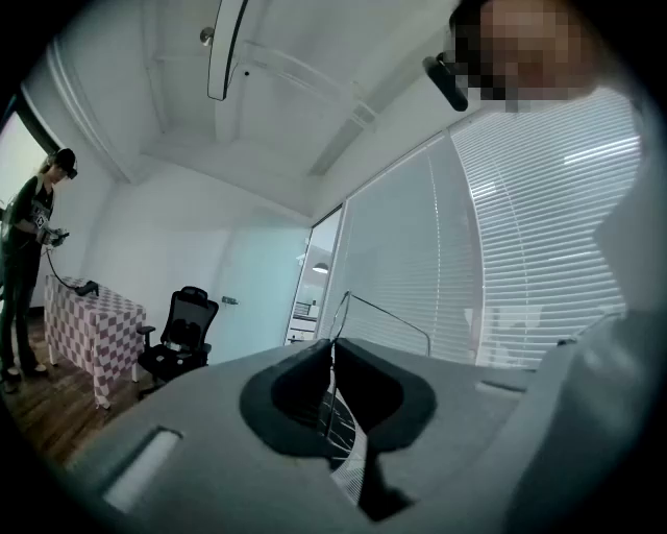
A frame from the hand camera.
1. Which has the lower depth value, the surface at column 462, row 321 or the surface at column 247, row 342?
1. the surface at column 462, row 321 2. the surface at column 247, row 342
1
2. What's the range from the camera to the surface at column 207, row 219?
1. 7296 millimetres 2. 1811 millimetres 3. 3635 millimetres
2
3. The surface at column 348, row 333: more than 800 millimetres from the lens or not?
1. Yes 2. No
1
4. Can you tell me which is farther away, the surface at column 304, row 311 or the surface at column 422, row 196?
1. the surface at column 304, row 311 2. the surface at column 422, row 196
1
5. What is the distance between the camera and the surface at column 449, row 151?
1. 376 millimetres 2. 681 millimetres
2
